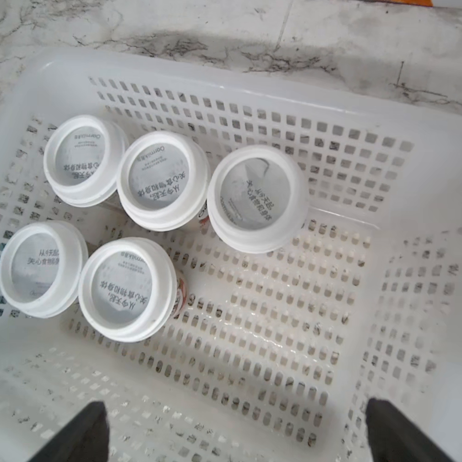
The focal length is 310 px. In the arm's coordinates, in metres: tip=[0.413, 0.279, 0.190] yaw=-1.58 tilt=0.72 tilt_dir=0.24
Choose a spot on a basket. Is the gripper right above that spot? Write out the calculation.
Basket: at (317, 325)
Where the gripper would land: (274, 359)
Gap right in the picture ≈ 0.037 m
Gap up in the picture ≈ 0.027 m
Picture right, in the arm's axes = (cos(yaw), sin(yaw)) = (cos(-1.58), sin(-1.58)) = (-0.009, -1.000)
Picture up, in the arm's axes = (-sin(yaw), cos(yaw)) = (1.000, -0.009)
Move = gap right × picture right + gap up × picture up = 0.037 × (-0.009, -1.000) + 0.027 × (1.000, -0.009) = (0.027, -0.037) m
Goal = tip + move = (0.413, 0.279) + (0.027, -0.037) = (0.440, 0.242) m
Length of the move = √(0.027² + (-0.037)²) = 0.046 m
Lined up (within 0.02 m)? 0.046 ≥ 0.02, so no
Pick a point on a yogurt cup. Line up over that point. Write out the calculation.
Yogurt cup: at (256, 198)
Where the gripper would land: (274, 359)
Gap right in the picture ≈ -0.003 m
Gap up in the picture ≈ 0.104 m
Picture right, in the arm's axes = (cos(yaw), sin(yaw)) = (cos(-1.58), sin(-1.58)) = (-0.009, -1.000)
Picture up, in the arm's axes = (-sin(yaw), cos(yaw)) = (1.000, -0.009)
Move = gap right × picture right + gap up × picture up = -0.003 × (-0.009, -1.000) + 0.104 × (1.000, -0.009) = (0.104, 0.002) m
Goal = tip + move = (0.413, 0.279) + (0.104, 0.002) = (0.517, 0.281) m
Length of the move = √(0.104² + 0.002²) = 0.104 m
Lined up to begin with (within 0.02 m)? 0.104 ≥ 0.02, so no
